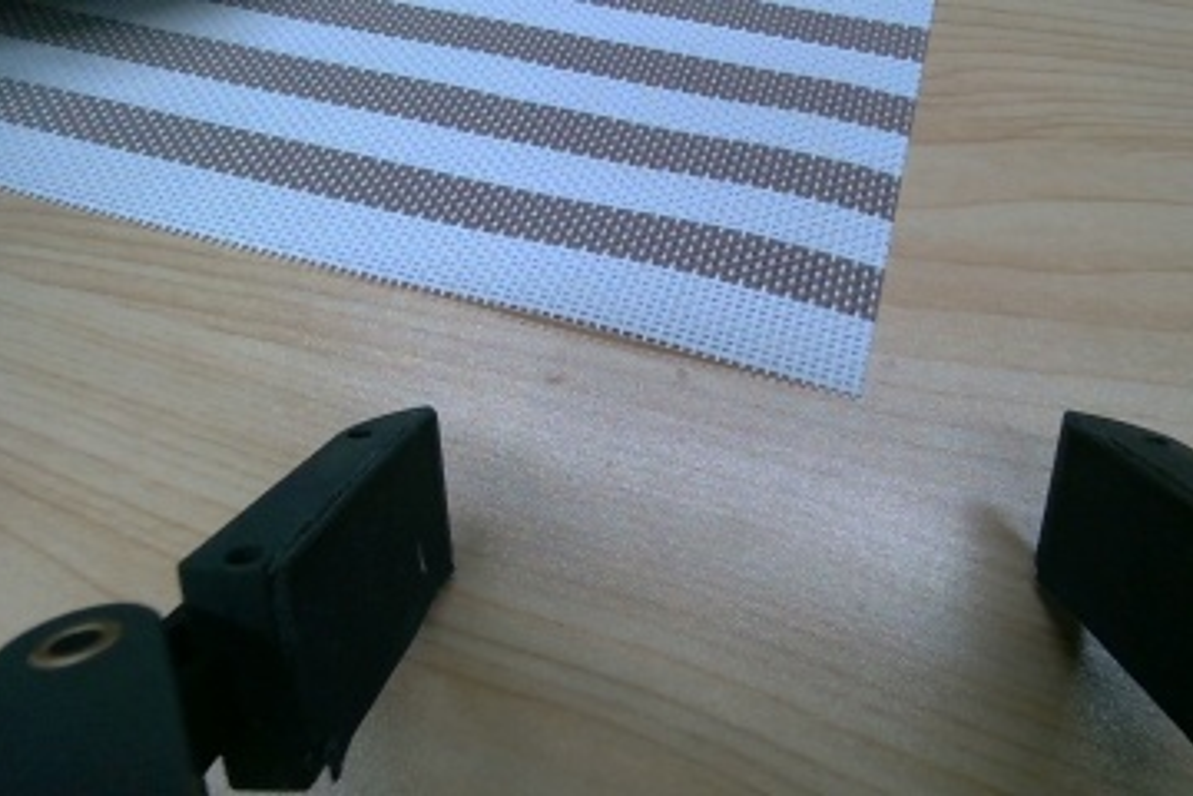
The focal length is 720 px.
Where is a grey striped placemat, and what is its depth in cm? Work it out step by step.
Location: (608, 164)
Edge pixels: (44, 197), (896, 197)
Apparent size = 896 - 44 = 852 px
True size ≈ 15.8 cm
Depth = focal length × true size / apparent size = 720 × 15.8 / 852 = 13.4 cm
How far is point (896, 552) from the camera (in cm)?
10.1
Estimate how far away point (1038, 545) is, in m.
0.10
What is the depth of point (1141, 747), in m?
0.09
